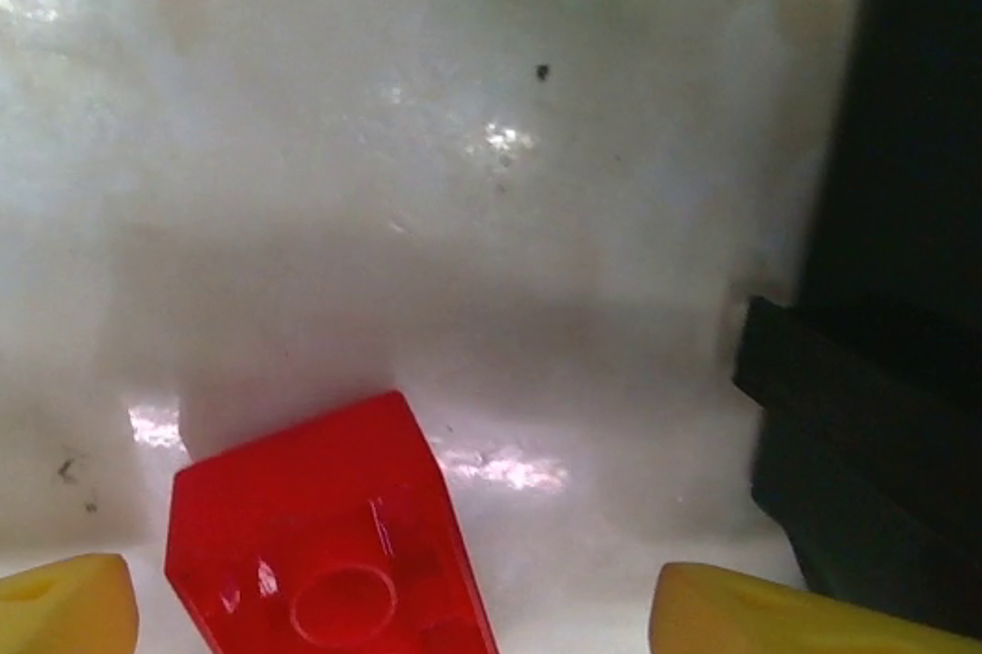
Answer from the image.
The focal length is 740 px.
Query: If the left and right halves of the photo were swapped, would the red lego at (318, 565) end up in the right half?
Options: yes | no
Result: yes
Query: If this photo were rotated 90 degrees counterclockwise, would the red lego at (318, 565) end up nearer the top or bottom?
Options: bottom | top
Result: bottom
